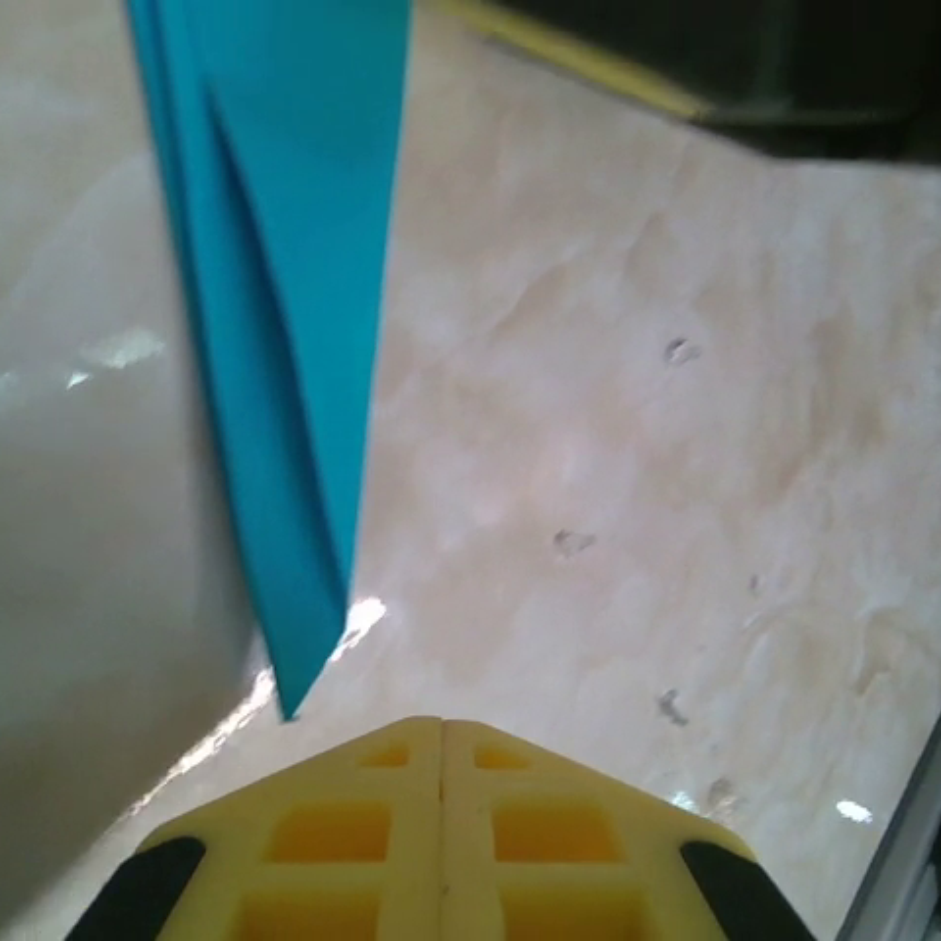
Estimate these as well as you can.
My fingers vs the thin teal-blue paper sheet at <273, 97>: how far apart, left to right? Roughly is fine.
1 in to the left.
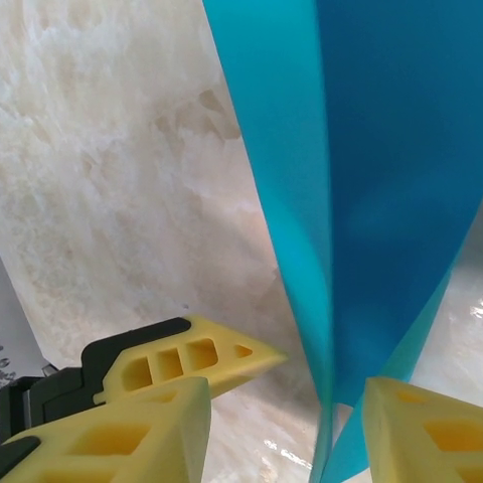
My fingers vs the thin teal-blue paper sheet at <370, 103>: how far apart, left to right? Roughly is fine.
1 in to the right.
